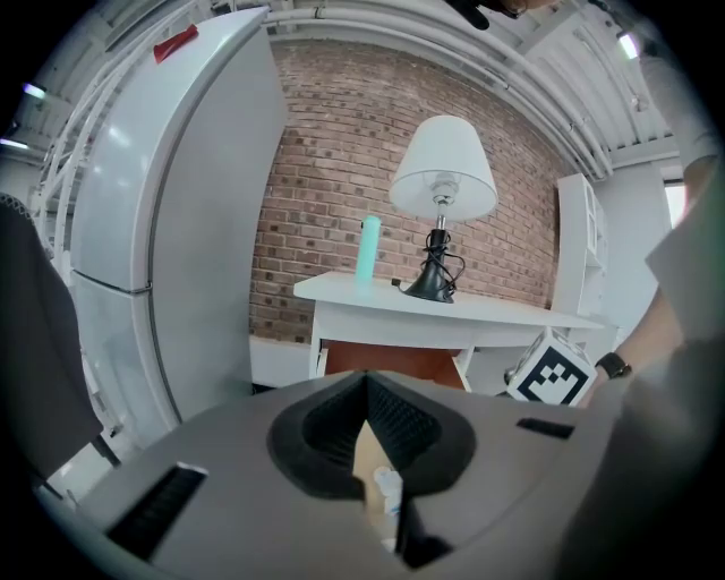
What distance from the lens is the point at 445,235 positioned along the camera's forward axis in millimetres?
301

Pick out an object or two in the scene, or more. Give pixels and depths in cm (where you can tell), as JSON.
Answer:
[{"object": "tall grey fridge", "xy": [171, 228]}, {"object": "teal bottle", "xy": [368, 253], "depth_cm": 58.6}]

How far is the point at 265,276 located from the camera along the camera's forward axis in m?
0.740

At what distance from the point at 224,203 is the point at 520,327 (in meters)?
0.880

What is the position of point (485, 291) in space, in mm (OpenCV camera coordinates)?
(744, 10, 935)

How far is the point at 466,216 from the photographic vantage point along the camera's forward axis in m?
0.318

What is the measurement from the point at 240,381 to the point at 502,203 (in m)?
1.800

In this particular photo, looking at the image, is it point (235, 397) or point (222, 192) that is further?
point (235, 397)

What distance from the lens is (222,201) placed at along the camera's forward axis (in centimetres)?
38.5

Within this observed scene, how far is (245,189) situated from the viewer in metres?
0.483

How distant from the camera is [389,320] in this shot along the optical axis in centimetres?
27.8

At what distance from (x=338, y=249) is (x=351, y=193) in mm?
283

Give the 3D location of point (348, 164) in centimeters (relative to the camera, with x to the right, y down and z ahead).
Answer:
(-8.3, -61.4, 72.6)

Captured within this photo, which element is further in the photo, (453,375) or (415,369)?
(415,369)

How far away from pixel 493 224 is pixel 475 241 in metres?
0.203

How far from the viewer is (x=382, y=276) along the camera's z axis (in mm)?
827

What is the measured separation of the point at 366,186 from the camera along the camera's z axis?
75.5 centimetres

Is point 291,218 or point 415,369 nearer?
point 415,369
